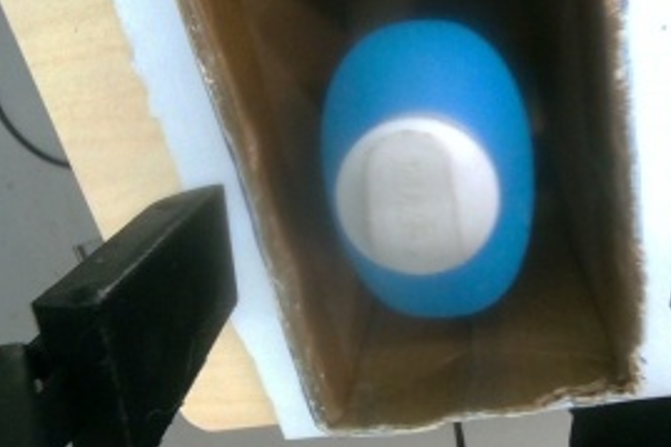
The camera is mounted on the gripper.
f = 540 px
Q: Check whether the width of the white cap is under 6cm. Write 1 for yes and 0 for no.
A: 1
